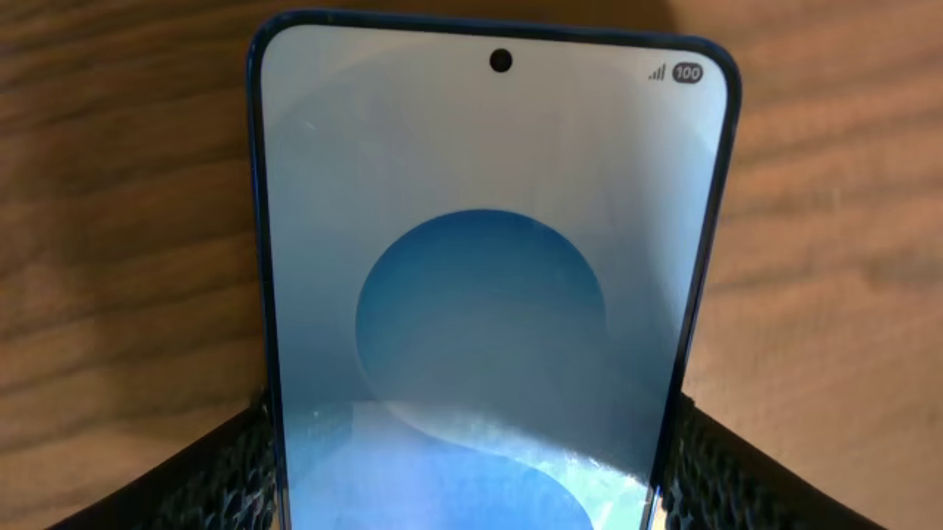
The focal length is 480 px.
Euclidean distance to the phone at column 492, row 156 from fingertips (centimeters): 5
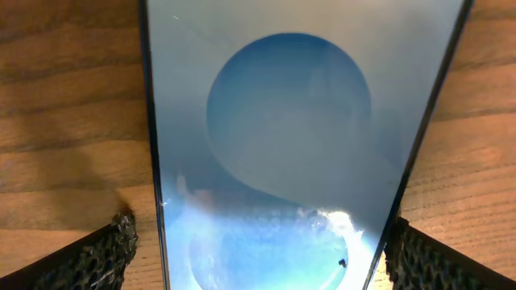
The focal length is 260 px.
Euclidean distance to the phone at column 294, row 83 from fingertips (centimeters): 6
